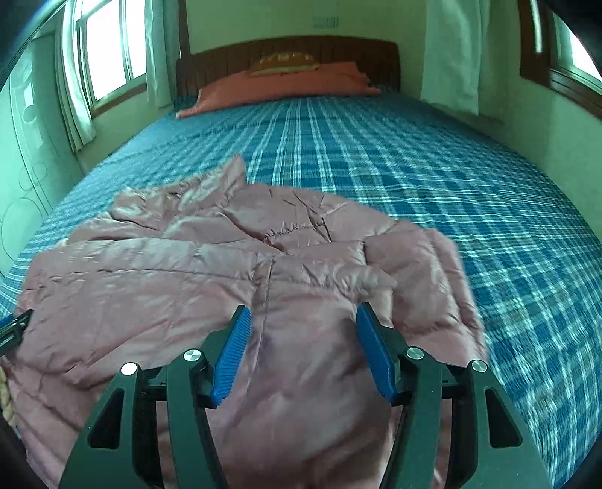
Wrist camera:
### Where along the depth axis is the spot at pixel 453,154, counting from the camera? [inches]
13.9 in or so.

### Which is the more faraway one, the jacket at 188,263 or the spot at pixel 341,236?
The spot at pixel 341,236, by depth.

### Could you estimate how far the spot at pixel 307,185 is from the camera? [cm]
I'd estimate 26.5 cm.

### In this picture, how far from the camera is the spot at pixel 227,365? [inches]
I'd estimate 3.0 in.

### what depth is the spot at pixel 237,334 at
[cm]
Somewhere near 9.5 cm.

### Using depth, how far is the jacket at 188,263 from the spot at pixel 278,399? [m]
approx 0.114 m

